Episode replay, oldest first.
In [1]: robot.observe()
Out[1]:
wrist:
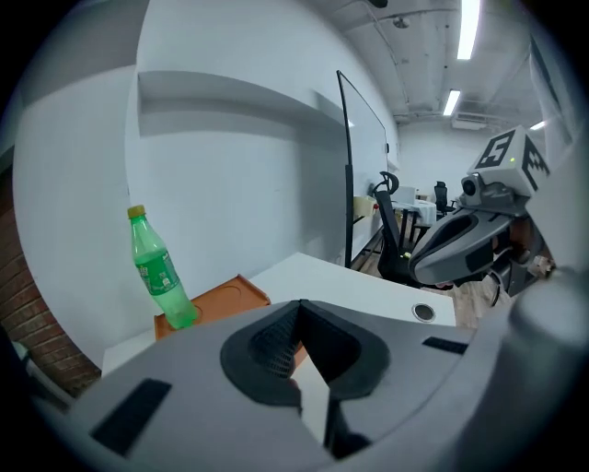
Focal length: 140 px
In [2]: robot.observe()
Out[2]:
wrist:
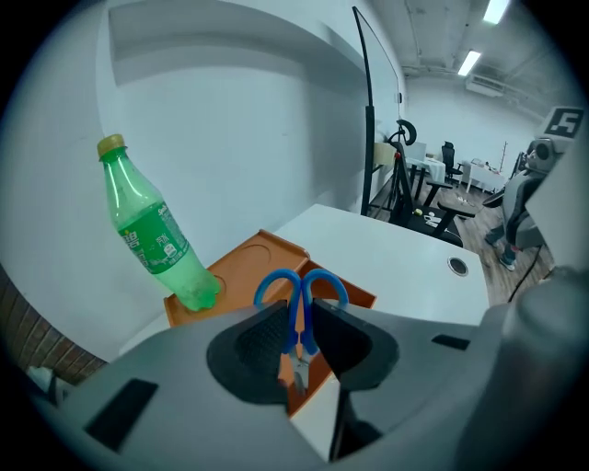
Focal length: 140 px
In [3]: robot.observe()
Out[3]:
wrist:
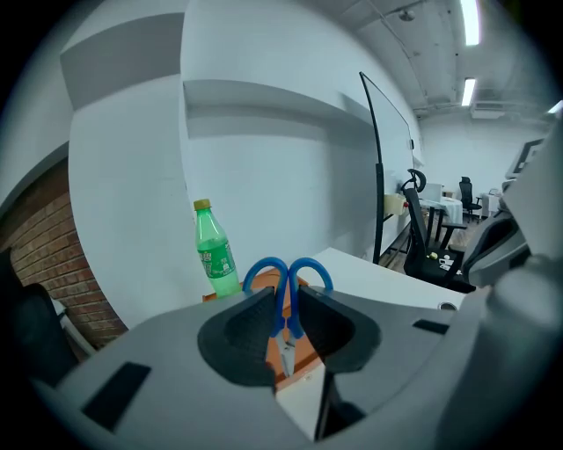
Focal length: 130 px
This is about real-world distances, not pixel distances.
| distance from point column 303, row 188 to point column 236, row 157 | 38 cm |
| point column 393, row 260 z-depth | 150 cm |
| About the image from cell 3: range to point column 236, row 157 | 51 cm |
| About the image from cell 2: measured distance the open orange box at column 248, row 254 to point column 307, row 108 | 75 cm |
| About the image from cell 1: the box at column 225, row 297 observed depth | 29 cm |
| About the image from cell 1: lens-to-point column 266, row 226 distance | 71 cm |
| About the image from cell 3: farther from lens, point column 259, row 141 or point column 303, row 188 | point column 303, row 188 |
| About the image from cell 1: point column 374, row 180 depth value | 101 cm |
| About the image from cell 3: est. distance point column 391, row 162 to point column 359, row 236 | 68 cm |
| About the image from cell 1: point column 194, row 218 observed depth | 45 cm |
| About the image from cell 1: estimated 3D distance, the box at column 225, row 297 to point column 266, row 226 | 46 cm |
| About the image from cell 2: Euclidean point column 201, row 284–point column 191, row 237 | 33 cm |
